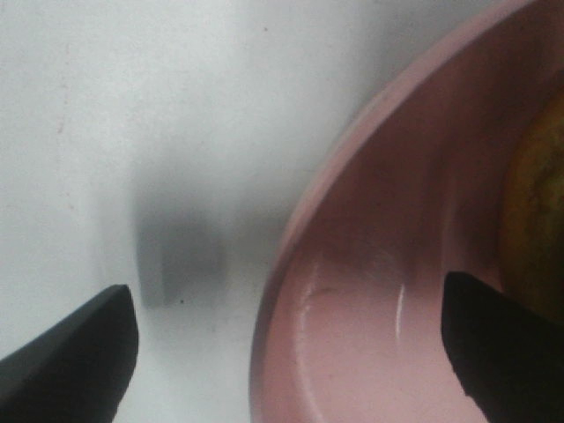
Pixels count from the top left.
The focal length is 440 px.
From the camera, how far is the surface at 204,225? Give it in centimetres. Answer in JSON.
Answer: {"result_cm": 13.3}
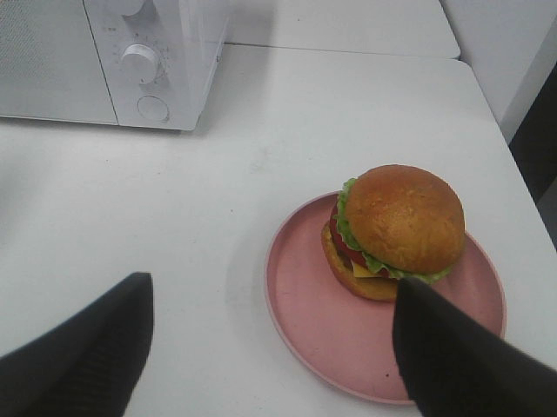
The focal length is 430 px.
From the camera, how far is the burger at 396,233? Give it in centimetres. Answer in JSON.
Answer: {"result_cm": 33.6}
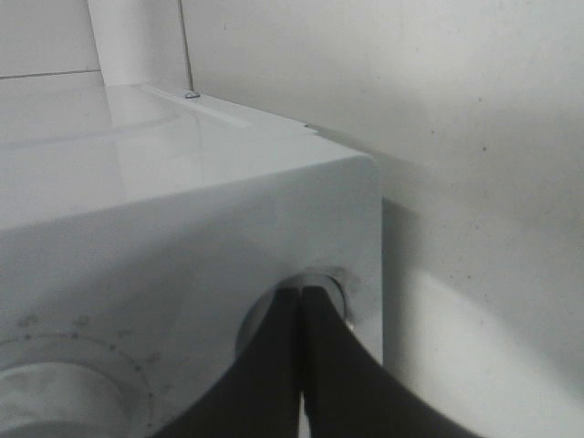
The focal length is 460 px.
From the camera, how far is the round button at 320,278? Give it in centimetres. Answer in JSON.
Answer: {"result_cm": 11.8}
